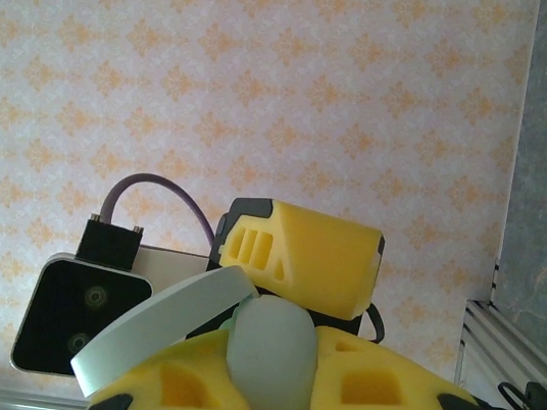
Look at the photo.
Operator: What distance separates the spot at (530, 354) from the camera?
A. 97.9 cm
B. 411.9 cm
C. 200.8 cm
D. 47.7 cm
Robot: D. 47.7 cm
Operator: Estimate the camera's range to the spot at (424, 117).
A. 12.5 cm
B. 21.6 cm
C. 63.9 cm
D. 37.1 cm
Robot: C. 63.9 cm
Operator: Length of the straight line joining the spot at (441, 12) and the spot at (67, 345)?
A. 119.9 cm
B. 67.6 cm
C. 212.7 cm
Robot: B. 67.6 cm
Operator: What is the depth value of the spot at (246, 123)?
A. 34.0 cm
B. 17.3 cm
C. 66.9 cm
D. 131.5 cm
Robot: C. 66.9 cm
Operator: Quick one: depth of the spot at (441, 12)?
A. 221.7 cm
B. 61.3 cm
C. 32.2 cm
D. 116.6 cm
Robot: B. 61.3 cm
